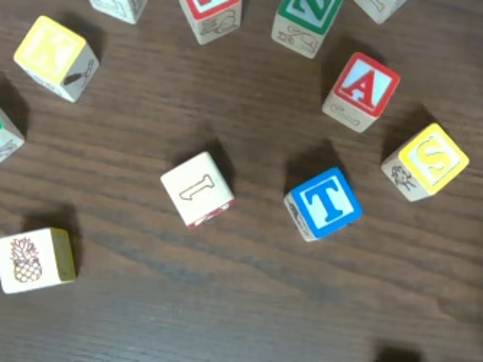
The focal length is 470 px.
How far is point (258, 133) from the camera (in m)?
0.287
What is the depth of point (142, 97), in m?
0.287
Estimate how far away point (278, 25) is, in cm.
27.3
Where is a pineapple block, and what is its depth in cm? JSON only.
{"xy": [33, 252], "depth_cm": 24.7}
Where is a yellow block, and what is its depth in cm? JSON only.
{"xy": [49, 49], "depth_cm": 25.7}
